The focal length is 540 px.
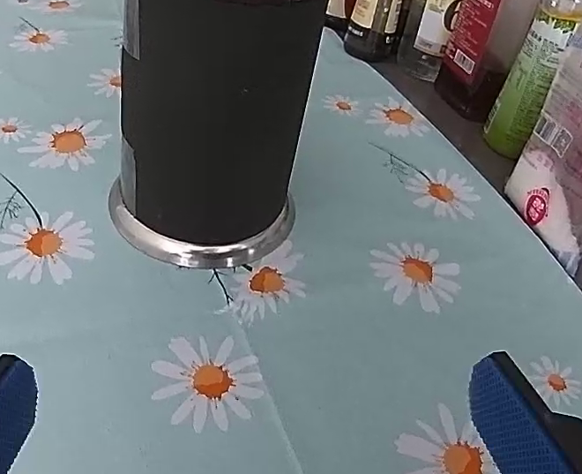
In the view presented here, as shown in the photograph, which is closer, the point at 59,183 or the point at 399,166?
the point at 59,183

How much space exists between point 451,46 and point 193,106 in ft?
1.199

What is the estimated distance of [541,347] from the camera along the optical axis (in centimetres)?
31.4

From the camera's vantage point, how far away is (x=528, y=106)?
445 mm

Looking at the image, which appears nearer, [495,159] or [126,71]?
[126,71]

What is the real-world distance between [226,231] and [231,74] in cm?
10.0

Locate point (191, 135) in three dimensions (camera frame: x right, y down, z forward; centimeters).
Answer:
(-4.9, -5.0, 26.4)

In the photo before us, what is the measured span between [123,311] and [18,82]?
274 mm

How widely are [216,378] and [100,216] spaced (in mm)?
134

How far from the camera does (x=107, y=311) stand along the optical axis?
10.92 inches

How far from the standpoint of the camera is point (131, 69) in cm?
25.7

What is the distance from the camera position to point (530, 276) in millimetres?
360

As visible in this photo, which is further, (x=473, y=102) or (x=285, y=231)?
(x=473, y=102)

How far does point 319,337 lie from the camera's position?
0.293 m

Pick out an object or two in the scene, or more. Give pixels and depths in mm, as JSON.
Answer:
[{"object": "black cylindrical utensil holder", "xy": [215, 113], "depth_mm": 255}, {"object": "daisy tablecloth", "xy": [255, 413], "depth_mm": 252}]

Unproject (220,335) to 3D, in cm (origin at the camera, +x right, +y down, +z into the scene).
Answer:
(-3.7, 5.2, 28.1)

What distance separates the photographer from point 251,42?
234mm

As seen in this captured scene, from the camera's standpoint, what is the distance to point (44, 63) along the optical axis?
0.457 metres
